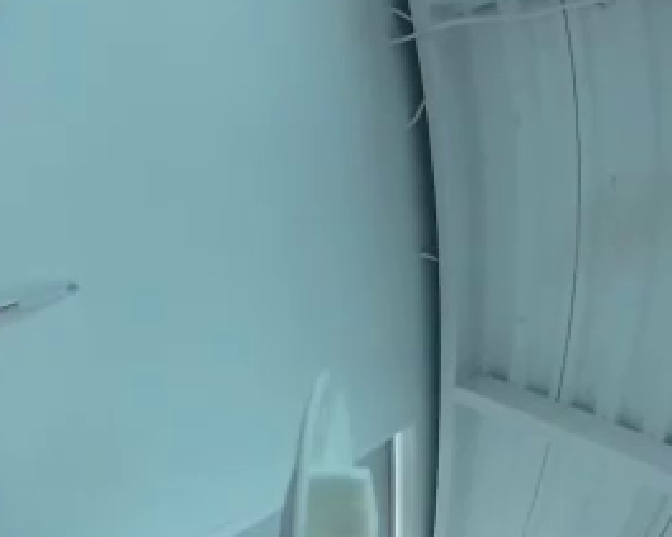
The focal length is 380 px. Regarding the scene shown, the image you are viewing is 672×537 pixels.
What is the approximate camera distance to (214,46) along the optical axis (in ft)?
4.120

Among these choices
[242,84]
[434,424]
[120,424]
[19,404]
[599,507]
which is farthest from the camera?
[434,424]

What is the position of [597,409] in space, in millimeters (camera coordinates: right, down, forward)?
(1260, 599, 1578)

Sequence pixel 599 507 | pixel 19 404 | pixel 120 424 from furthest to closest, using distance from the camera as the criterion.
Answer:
pixel 599 507
pixel 120 424
pixel 19 404

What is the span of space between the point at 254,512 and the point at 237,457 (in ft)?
1.049

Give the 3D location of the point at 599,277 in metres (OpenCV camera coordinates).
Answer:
(1.122, -0.009, 1.519)

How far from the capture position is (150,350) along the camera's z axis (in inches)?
44.81

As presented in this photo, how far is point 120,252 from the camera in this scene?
1.081 meters

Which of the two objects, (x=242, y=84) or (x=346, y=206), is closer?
(x=242, y=84)

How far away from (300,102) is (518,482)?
224.5cm

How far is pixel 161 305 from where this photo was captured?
3.820 ft

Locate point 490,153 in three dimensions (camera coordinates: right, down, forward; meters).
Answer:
(0.722, -0.558, 1.806)

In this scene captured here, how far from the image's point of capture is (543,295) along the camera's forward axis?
1725 millimetres

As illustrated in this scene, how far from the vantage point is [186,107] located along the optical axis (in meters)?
1.205

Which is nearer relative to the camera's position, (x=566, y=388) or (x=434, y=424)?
(x=566, y=388)

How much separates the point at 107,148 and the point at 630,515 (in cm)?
265.4

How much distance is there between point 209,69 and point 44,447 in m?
1.353

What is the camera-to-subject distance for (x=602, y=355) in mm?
1544

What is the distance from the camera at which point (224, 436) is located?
1.316 metres

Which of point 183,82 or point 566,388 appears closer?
point 183,82

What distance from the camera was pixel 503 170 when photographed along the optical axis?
5.820 feet

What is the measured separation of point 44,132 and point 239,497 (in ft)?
4.909

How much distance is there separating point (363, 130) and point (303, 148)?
345mm
